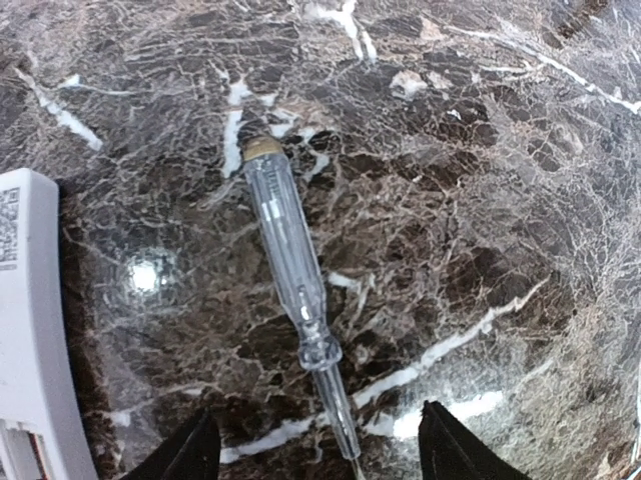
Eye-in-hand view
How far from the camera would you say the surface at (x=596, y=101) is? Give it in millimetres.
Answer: 136 mm
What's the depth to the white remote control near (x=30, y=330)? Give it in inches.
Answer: 3.2 in
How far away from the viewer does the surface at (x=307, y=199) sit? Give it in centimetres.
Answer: 11.5 cm
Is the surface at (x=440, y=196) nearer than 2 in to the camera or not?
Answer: Nope
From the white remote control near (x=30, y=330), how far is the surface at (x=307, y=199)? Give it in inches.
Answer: 4.1 in
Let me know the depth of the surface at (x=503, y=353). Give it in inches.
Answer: 4.5 in
